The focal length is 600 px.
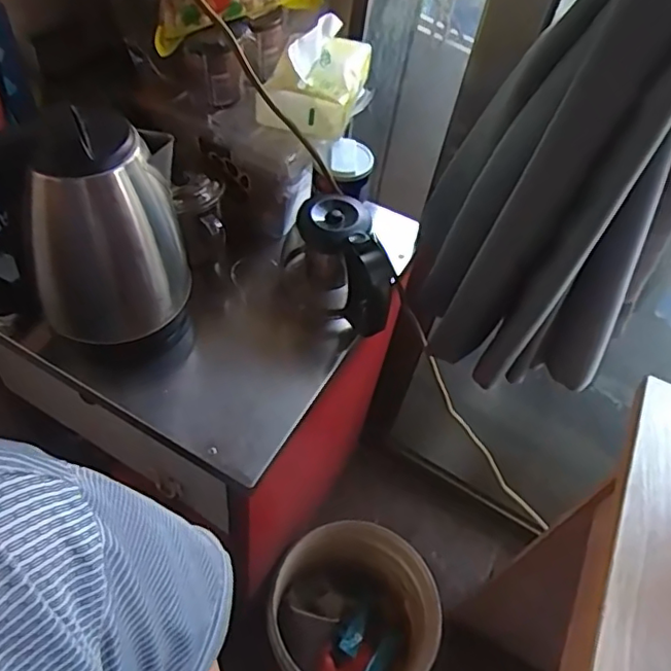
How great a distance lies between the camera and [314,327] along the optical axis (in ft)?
2.216

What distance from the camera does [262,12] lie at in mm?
636

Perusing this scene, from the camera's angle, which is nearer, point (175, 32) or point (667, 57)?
point (667, 57)

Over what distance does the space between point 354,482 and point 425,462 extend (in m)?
0.173

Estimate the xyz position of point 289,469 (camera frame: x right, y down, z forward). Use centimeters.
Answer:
(-6.7, 19.5, 87.8)

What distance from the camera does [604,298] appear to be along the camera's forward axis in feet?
2.012

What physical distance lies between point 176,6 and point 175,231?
223 millimetres

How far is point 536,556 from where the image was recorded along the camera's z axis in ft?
2.709

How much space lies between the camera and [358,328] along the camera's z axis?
65.8 centimetres

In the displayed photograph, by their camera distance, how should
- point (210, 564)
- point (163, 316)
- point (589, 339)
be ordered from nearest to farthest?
point (210, 564)
point (163, 316)
point (589, 339)

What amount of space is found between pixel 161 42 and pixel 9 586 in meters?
0.542

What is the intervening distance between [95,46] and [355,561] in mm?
895

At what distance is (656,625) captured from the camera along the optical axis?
0.466 metres

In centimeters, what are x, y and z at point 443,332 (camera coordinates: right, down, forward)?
(12.2, -0.3, 69.5)

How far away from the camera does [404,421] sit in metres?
1.361

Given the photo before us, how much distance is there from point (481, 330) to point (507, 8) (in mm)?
334

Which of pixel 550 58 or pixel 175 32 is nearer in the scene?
pixel 550 58

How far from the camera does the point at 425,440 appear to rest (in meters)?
1.354

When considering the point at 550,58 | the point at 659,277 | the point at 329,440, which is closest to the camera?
the point at 550,58

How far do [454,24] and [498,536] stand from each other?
38.39 inches

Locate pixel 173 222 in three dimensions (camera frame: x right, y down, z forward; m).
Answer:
(-0.151, -0.105, 0.553)

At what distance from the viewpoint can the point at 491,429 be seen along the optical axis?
53.32 inches

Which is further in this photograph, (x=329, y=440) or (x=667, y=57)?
(x=329, y=440)
